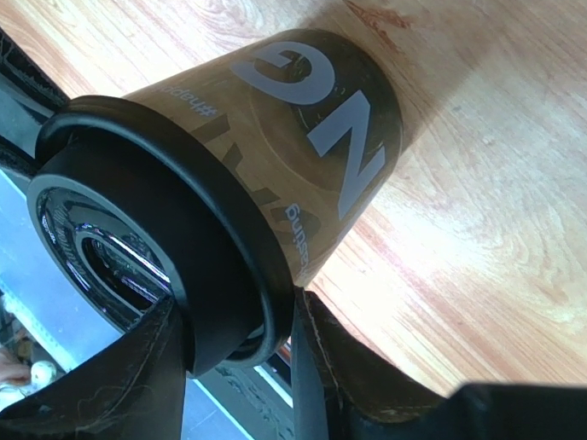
Between the black lid at pixel (210, 240) and pixel (433, 33), the one closer to the camera is the black lid at pixel (210, 240).
Between pixel (283, 103) and pixel (310, 392), the one closer to the camera is pixel (310, 392).
Between pixel (480, 231) and pixel (513, 101), the one closer to the camera is pixel (513, 101).
